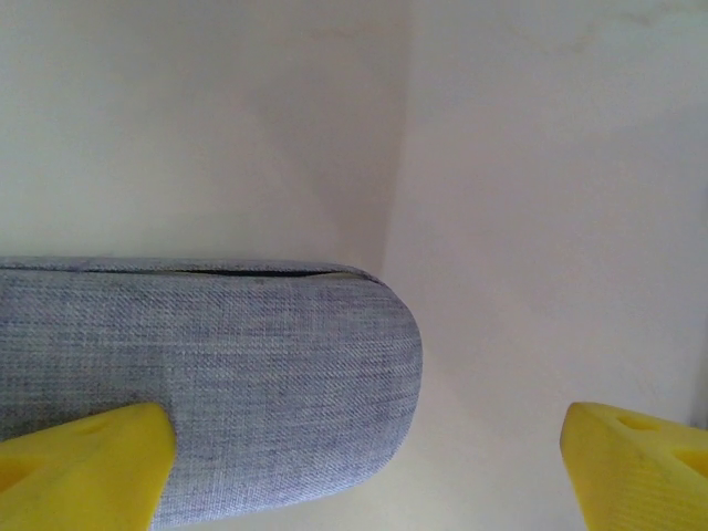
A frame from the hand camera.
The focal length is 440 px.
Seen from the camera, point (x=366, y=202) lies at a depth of 15 cm.
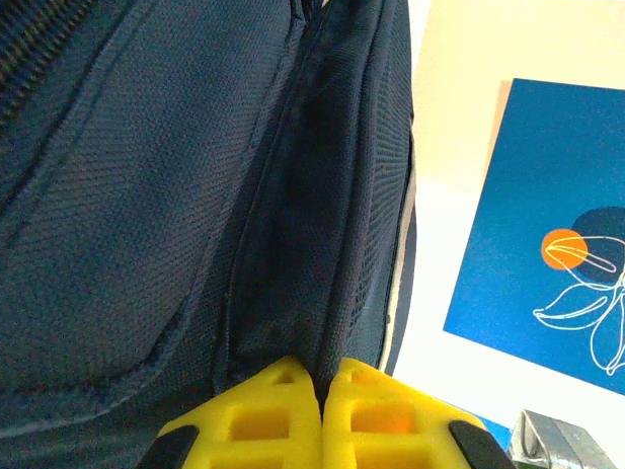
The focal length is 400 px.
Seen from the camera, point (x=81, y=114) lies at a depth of 7 cm.
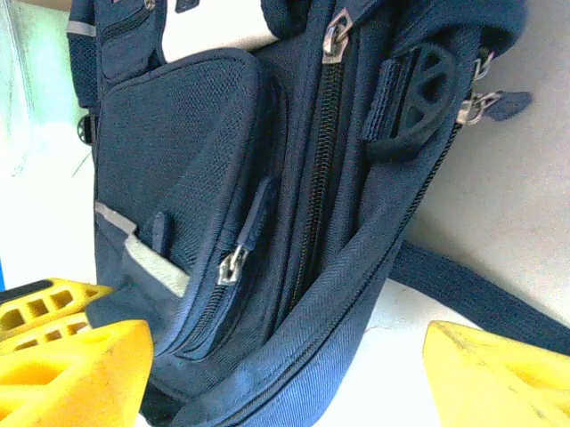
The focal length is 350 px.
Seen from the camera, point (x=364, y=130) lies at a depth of 12 cm.
